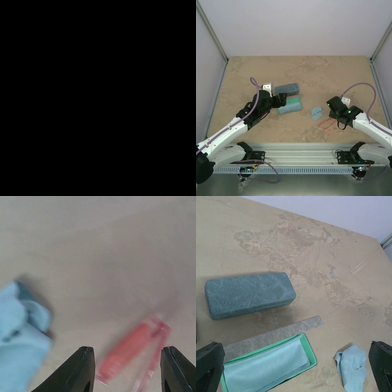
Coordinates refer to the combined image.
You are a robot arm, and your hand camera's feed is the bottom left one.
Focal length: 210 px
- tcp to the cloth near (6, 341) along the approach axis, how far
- roughly 0.067 m
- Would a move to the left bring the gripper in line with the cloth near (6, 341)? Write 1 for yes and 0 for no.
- 1
